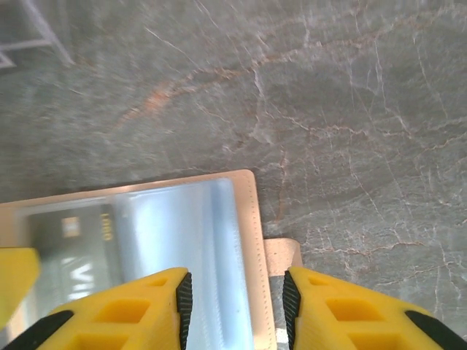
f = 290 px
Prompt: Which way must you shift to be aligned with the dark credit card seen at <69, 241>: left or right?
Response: Left, judging by the image.

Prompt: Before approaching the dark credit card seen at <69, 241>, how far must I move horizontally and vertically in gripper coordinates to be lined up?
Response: You'd move 9.8 centimeters to the left and 3.7 centimeters down.

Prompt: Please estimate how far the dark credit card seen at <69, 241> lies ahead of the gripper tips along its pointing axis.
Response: About 6.3 centimeters along the axis.

